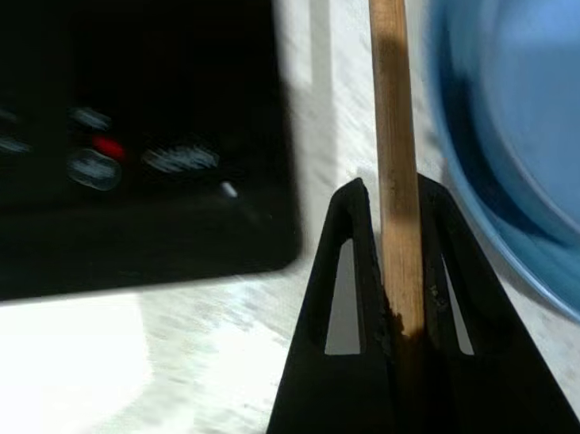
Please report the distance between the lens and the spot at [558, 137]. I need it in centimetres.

18.7

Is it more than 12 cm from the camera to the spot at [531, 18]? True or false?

true

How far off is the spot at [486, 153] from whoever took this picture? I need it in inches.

6.8

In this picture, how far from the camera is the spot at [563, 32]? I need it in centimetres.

18.8

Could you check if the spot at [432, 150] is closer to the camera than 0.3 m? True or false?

true

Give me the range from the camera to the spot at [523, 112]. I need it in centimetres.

18.9

